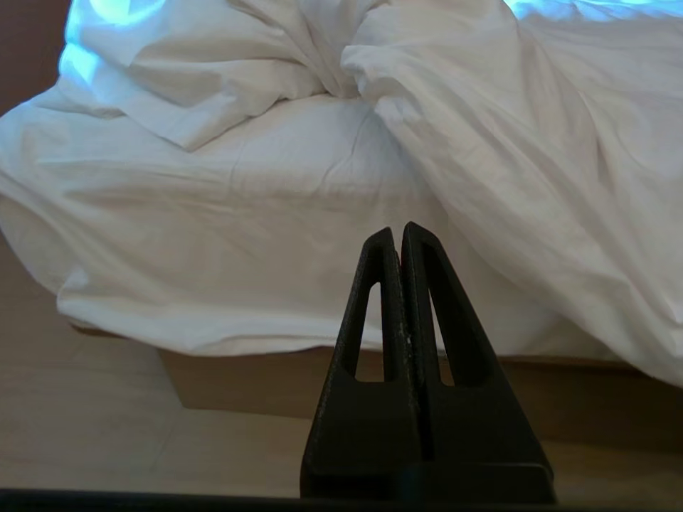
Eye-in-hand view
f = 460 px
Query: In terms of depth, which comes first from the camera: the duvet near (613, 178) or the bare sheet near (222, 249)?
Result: The duvet
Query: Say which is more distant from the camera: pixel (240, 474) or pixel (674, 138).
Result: Pixel (240, 474)
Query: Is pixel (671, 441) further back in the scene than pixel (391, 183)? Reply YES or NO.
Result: YES
